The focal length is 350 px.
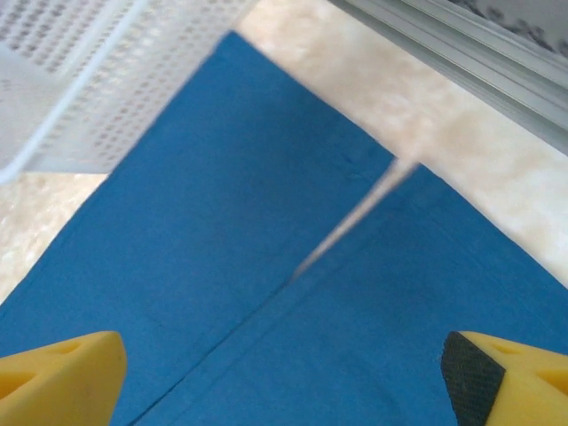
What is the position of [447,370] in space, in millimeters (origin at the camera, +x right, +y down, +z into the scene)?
(43, 41, 92)

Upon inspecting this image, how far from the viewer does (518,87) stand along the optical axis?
225mm

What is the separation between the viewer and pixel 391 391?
219 mm

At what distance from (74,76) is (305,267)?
41.6cm

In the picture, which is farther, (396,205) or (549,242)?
(396,205)

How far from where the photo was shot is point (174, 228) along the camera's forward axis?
0.33 metres

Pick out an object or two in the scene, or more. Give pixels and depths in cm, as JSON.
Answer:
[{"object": "cloth", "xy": [266, 266], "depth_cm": 27.5}, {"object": "basket", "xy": [98, 80], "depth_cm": 27.3}]

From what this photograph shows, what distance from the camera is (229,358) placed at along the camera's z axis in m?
0.27

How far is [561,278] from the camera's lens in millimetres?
195

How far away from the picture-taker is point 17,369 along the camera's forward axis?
7.1cm

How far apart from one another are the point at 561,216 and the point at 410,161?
93 millimetres

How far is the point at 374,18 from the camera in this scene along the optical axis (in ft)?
0.93

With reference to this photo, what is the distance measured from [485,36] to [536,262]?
158 mm

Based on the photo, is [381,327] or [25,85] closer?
[381,327]

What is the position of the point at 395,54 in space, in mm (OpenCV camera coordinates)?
(86, -126, 268)

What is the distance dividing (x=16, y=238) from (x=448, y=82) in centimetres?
51.4

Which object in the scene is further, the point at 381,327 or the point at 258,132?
the point at 258,132

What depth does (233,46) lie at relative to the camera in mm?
339
